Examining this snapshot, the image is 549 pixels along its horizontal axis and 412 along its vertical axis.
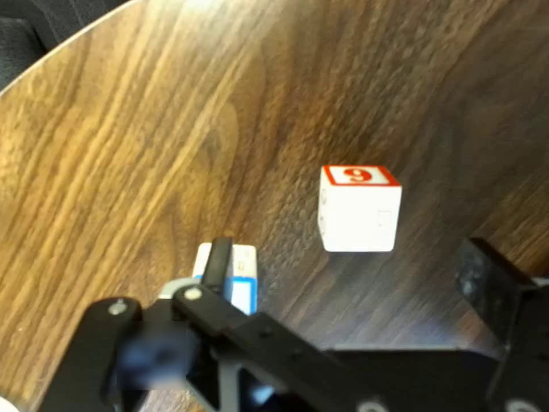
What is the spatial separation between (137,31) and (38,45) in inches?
41.57

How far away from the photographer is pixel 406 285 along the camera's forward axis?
0.748 feet

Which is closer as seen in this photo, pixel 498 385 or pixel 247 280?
pixel 498 385

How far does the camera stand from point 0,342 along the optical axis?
9.16 inches

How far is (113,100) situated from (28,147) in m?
0.047

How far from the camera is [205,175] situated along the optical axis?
199mm

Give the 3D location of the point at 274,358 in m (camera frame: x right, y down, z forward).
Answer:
(0.000, 0.030, 0.084)

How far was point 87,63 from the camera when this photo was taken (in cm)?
17.7

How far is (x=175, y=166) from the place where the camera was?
0.644ft

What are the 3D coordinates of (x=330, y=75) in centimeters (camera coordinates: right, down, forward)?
(2.4, -5.7, 18.3)

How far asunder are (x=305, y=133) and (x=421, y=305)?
0.118 m

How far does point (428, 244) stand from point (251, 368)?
0.517ft

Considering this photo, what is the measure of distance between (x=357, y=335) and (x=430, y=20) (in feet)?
0.542

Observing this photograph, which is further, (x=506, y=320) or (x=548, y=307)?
(x=506, y=320)

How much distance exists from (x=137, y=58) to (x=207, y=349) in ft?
0.423

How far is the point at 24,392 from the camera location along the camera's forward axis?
248 millimetres

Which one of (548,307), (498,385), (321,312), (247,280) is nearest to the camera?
(498,385)

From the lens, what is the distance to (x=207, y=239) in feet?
0.697

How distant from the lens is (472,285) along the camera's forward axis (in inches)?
5.97

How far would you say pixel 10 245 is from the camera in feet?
0.686

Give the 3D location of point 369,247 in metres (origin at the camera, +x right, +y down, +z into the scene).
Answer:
(0.041, 0.018, 0.183)

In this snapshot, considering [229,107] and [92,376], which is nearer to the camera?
[92,376]

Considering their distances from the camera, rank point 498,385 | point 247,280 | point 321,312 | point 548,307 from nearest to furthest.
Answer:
point 498,385 → point 548,307 → point 247,280 → point 321,312
